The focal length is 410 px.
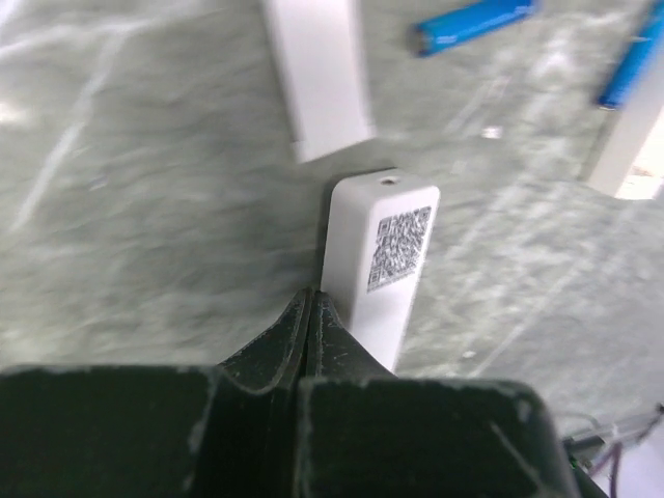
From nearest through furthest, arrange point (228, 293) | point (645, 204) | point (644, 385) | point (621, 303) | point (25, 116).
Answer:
point (25, 116) < point (228, 293) < point (645, 204) < point (621, 303) < point (644, 385)

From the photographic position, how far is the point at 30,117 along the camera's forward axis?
97mm

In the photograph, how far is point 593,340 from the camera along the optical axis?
332 millimetres

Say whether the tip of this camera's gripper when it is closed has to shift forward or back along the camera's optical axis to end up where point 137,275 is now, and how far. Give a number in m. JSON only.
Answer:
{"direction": "back", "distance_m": 0.020}

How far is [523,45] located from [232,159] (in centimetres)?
11.5

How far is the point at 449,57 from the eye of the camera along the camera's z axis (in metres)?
0.138

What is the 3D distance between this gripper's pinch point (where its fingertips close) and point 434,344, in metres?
0.107

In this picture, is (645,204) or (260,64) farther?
(645,204)

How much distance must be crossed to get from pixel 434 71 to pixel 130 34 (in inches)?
3.71

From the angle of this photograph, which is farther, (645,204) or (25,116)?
(645,204)

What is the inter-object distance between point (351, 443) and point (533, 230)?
0.213 metres

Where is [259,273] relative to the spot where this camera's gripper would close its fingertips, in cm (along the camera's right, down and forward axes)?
(-2.0, -1.0, 0.1)

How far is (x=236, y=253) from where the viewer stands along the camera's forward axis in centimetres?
14.1

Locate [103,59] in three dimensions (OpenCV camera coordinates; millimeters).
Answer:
(-55, -46, 97)

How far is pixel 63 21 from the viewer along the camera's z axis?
0.091 meters

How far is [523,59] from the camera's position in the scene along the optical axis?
0.153 metres

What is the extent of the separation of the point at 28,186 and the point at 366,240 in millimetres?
94

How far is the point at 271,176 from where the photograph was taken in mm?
132

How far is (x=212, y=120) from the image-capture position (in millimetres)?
115

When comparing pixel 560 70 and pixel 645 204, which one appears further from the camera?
pixel 645 204

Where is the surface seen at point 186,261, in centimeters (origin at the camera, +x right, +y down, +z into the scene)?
(-4.8, 0.3, 13.5)

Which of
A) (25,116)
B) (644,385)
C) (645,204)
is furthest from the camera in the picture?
(644,385)

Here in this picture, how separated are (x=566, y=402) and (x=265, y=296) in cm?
36.1

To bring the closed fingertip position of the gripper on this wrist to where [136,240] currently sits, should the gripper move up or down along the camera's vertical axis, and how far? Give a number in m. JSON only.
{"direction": "up", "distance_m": 0.021}

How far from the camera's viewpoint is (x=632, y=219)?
0.255 m

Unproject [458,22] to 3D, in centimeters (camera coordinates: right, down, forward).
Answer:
(3.9, -7.0, 12.4)

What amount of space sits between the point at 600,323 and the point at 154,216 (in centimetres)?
34.0
